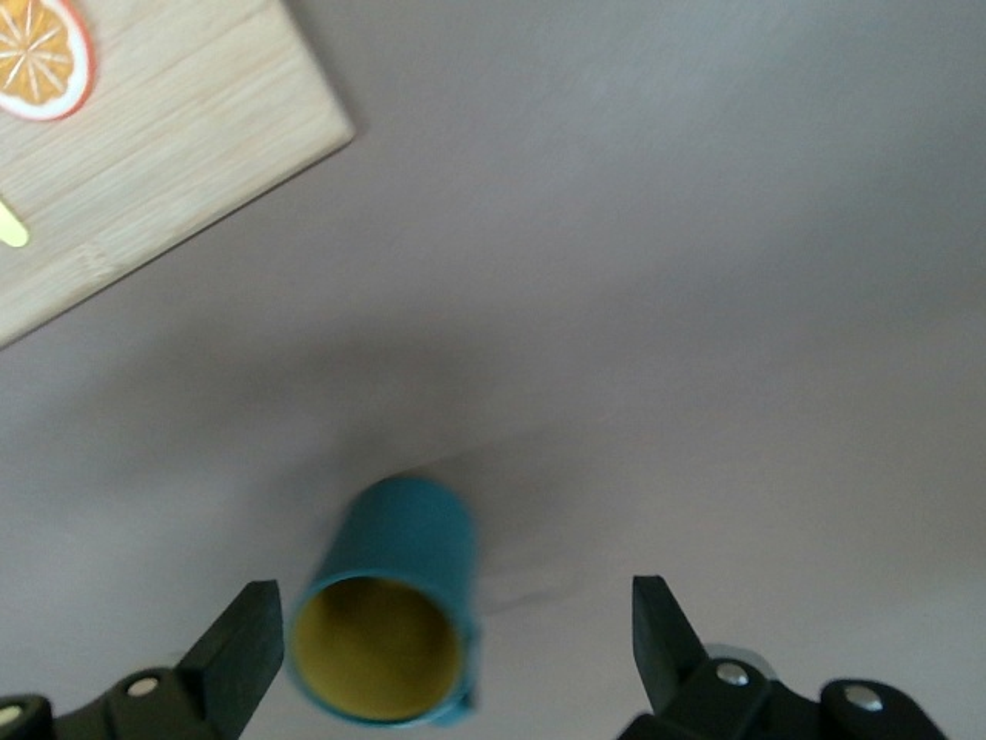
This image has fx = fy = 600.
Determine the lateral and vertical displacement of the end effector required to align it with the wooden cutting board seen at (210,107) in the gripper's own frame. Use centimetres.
left 11.5, up 16.5

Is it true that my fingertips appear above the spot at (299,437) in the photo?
no

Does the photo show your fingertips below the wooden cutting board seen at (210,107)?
yes

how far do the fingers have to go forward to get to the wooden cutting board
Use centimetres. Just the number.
11.8

